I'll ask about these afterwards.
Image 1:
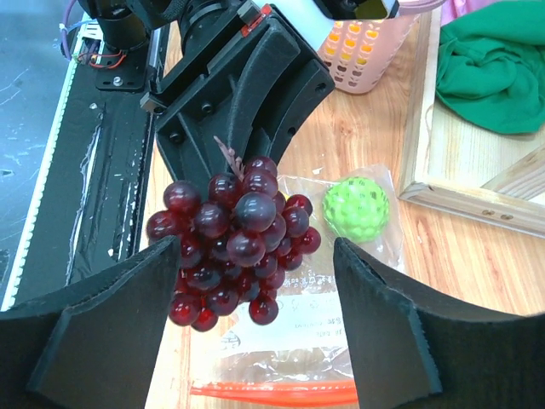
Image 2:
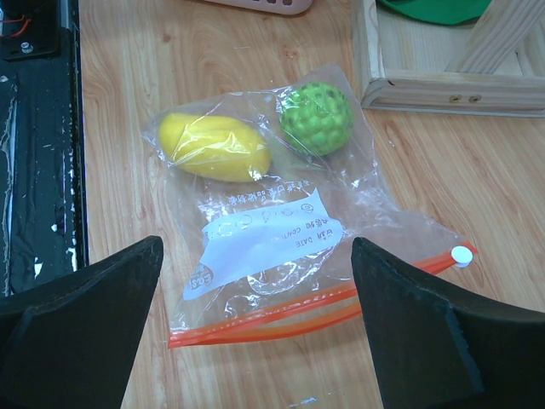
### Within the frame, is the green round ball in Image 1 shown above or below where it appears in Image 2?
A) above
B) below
B

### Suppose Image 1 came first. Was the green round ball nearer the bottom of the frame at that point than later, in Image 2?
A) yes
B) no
A

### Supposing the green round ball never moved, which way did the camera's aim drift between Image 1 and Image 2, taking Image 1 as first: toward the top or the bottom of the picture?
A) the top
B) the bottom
B

